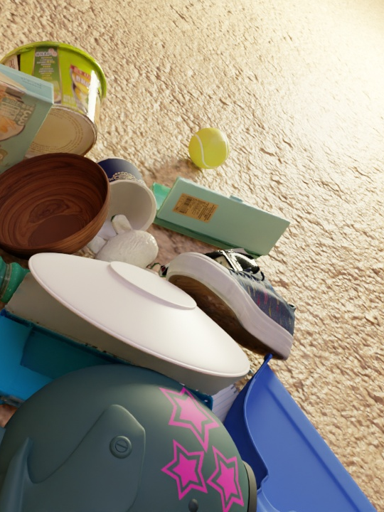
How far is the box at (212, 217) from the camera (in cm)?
91.7
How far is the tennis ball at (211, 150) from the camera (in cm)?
103.1
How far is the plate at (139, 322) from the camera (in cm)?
61.6
